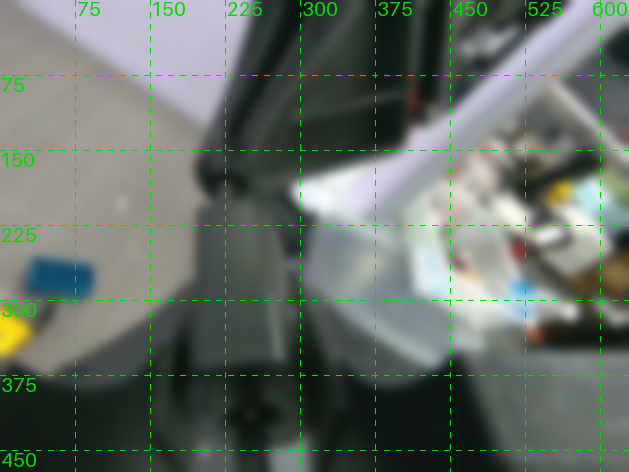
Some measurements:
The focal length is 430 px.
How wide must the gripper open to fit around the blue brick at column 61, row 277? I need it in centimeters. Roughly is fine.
4 cm
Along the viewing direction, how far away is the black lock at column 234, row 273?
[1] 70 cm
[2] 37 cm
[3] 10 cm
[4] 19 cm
[3] 10 cm
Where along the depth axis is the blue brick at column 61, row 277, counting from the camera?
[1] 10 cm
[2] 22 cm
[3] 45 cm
[3] 45 cm
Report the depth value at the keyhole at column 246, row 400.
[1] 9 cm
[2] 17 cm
[1] 9 cm
